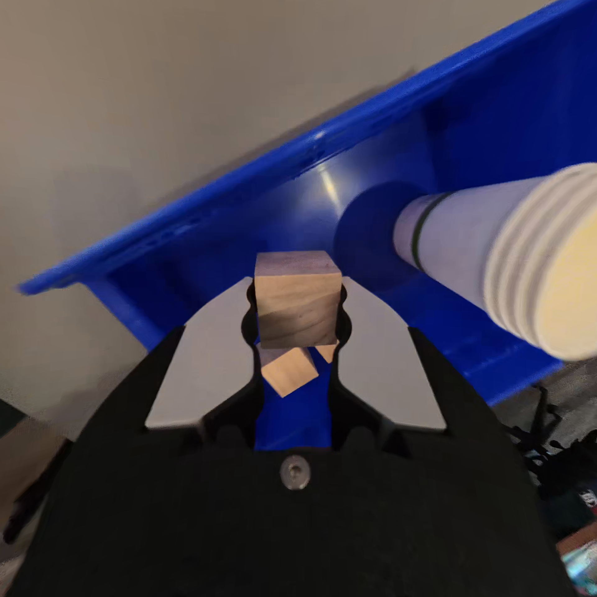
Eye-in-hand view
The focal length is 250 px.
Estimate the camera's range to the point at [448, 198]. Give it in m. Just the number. 0.178
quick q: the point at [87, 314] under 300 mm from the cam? yes
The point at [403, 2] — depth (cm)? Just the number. 17.0
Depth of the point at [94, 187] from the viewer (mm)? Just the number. 171
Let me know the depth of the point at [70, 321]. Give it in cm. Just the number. 19.9
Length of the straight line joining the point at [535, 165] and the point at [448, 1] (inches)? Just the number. 5.2
